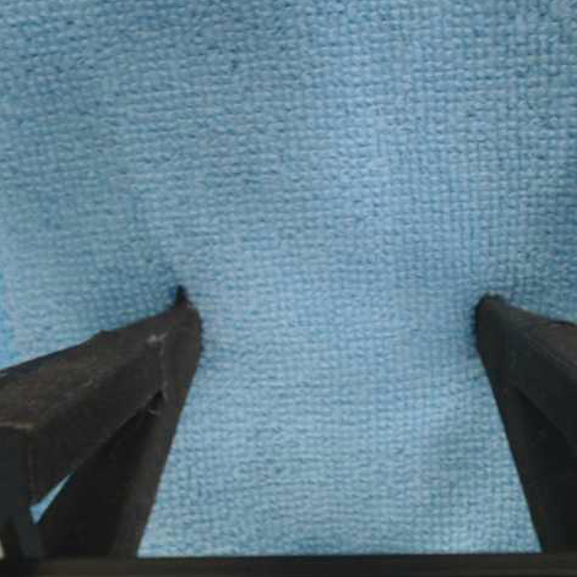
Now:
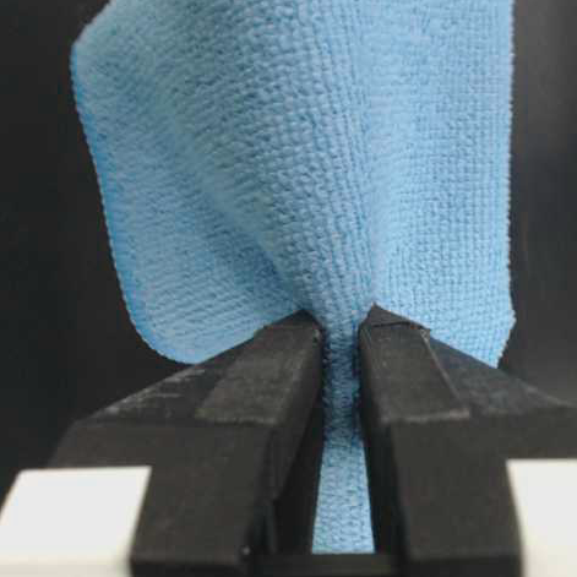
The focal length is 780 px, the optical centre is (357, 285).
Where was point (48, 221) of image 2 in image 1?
out of view
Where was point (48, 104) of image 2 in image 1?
out of view
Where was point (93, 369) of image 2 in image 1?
out of view
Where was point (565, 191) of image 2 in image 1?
out of view
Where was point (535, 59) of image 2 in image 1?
out of view
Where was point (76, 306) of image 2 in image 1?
out of view
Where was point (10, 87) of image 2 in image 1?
out of view
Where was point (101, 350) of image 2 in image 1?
out of view
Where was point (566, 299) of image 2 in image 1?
out of view
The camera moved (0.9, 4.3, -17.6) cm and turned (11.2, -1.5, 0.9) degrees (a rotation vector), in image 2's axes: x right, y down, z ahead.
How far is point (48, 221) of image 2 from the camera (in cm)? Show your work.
Match in image 1: out of view, so can't triangulate
Estimated depth ≈ 32.5 cm
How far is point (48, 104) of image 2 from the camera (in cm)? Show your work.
Match in image 1: out of view, so can't triangulate
Estimated depth ≈ 32.0 cm
